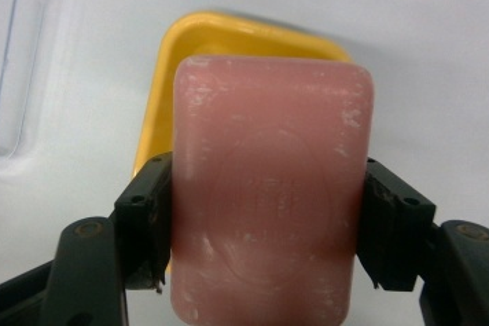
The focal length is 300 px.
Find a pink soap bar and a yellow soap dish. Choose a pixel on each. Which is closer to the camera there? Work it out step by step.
Pink soap bar: pixel (272, 113), depth ≈ 6.5 cm
Yellow soap dish: pixel (208, 33), depth ≈ 14.1 cm
Comparison: 6.5 < 14.1
Closer to the camera: pink soap bar
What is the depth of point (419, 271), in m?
0.067
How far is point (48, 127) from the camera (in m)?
0.189
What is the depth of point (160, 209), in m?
0.070
